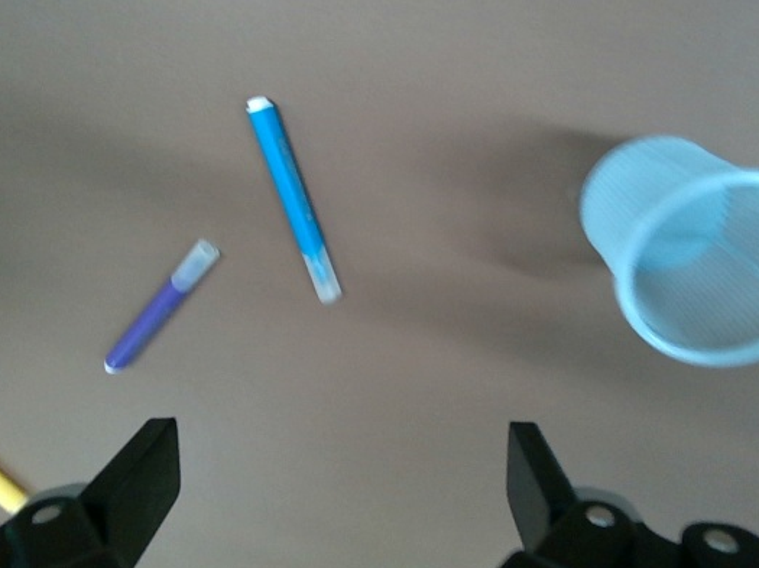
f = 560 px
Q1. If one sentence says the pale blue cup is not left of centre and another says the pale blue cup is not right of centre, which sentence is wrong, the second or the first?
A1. the second

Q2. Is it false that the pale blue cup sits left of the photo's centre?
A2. yes

